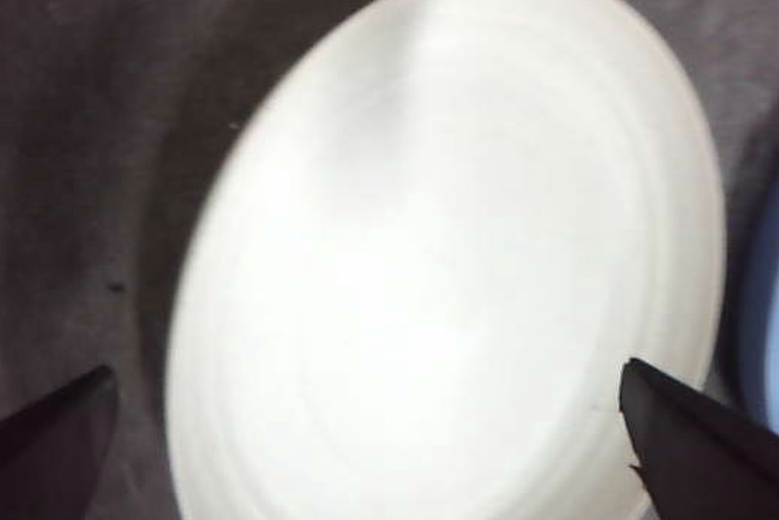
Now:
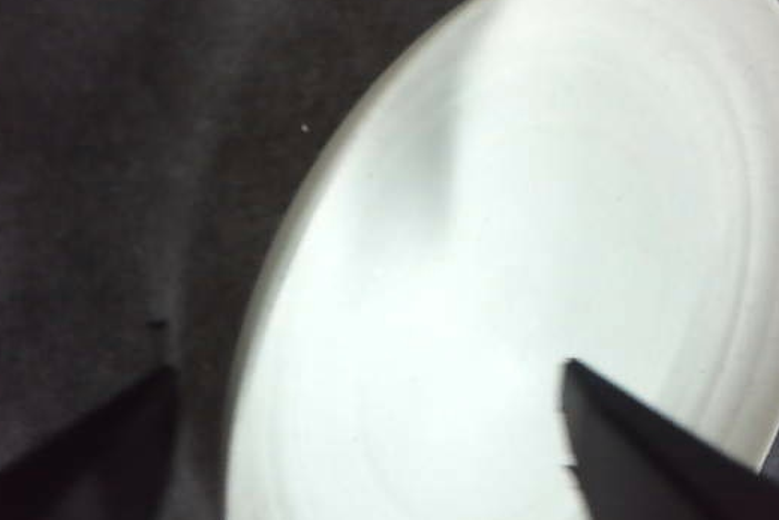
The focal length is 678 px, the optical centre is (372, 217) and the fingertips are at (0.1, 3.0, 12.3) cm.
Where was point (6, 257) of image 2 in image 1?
out of view
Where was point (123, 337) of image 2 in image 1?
[87, 299]
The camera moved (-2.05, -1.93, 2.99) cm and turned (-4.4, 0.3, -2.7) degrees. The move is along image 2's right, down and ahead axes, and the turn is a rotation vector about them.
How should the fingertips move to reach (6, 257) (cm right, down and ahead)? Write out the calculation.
In image 1: out of view, so can't triangulate
Depth by eye ≈ 11.3 cm
Right of the camera = (x - centre x) · depth / focal length = (6 - 372) · 11.3 / 678 = -6.1 cm
Down from the camera = (y - centre y) · depth / focal length = (257 - 217) · 11.3 / 678 = 0.7 cm
Offset = (right, down, depth) - fingertips = (-6.1, 0.7, 11.3) - (0.1, 3.0, 12.3) = (-6.2, -2.3, -1.0) cm
Between the fingers? no
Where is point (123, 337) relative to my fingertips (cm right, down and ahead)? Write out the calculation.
In image 1: (87, 299)
Lens distortion: small
Corrected for the turn = (87, 299) rotated by (4.4, -0.3, 2.7) degrees = (82, 233)
Disparity in y = 233 - 337 = -104 px
Pixels from centre = 233 - 217 = 16 px
Depth = (focal length · move down - pixels from centre · move ahead) / disparity = (678 · (-1.93) - 16 · 2.99) / (-104) = (-1308.54 - 47.84) / (-104) = -1356.38 / (-104) = 13.0 cm
Right of the camera = (x - centre x) · depth / focal length = (123 - 372) · 13.0 / 678 = -4.8 cm
Down from the camera = (y - centre y) · depth / focal length = (337 - 217) · 13.0 / 678 = 2.3 cm
Offset = (right, down, depth) - fingertips = (-4.8, 2.3, 13.0) - (0.1, 3.0, 12.3) = (-4.9, -0.7, 0.7) cm
Between the fingers? maybe
